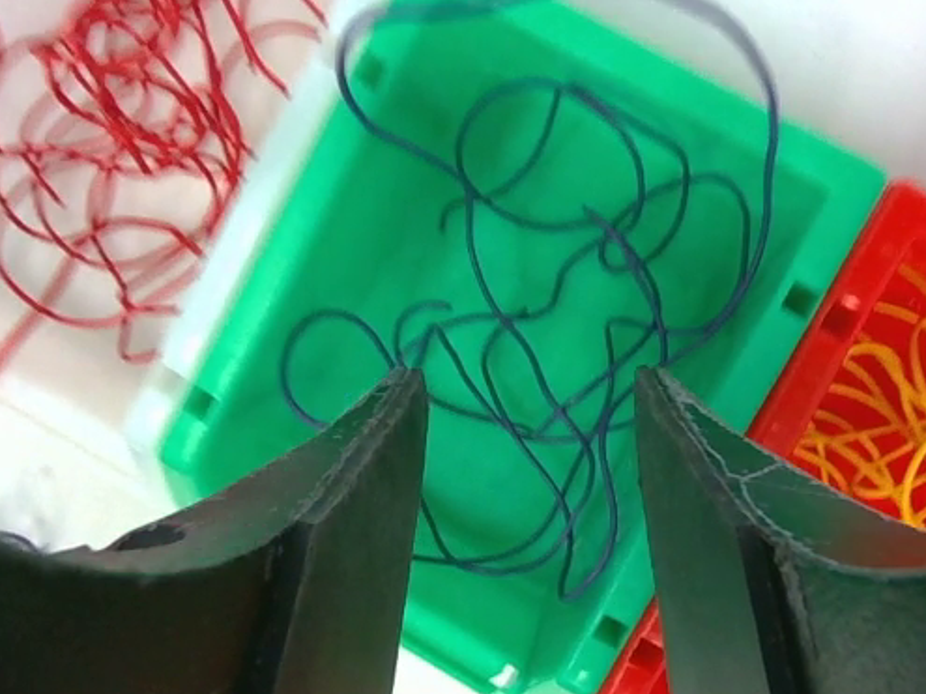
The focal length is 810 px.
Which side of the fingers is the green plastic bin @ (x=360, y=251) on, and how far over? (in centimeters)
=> It comes to 4.7 centimeters left.
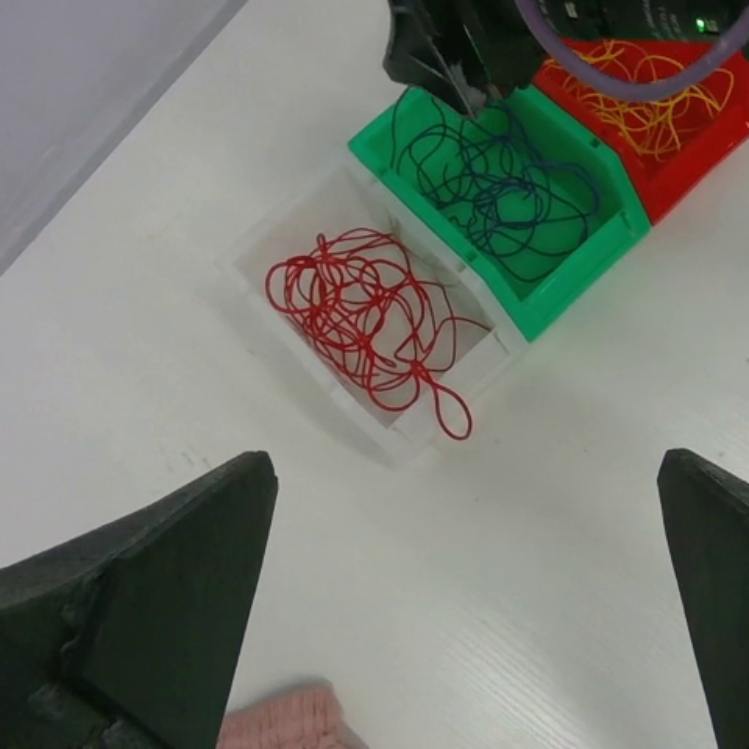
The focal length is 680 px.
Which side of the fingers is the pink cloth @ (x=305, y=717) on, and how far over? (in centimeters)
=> It comes to 10.6 centimeters left.
